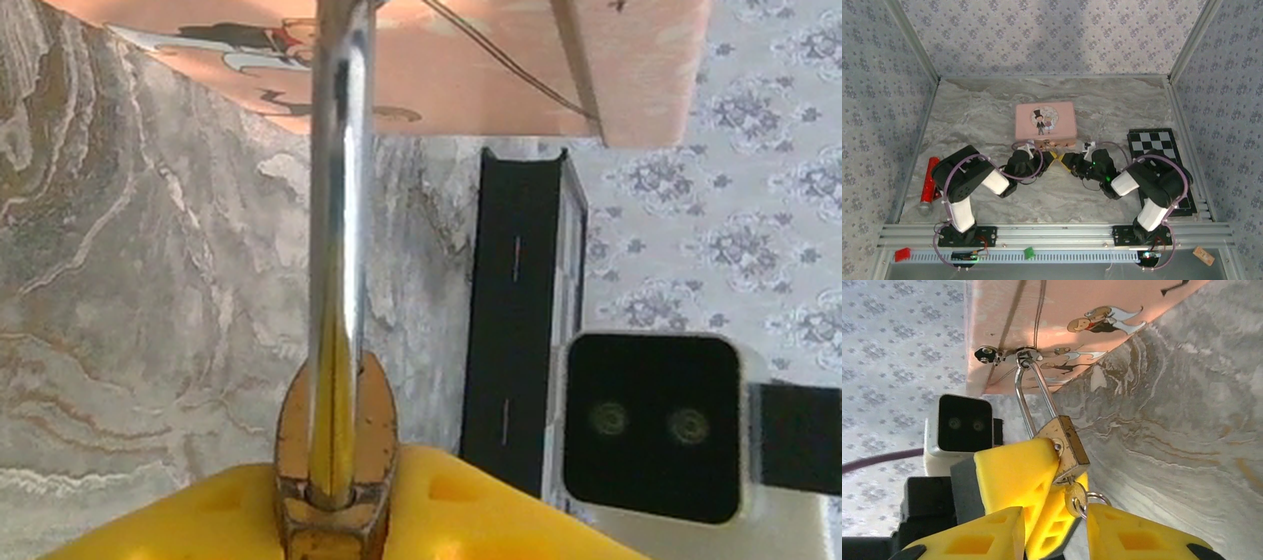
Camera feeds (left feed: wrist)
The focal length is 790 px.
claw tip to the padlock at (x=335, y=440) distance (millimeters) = 27
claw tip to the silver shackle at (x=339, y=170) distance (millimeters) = 50
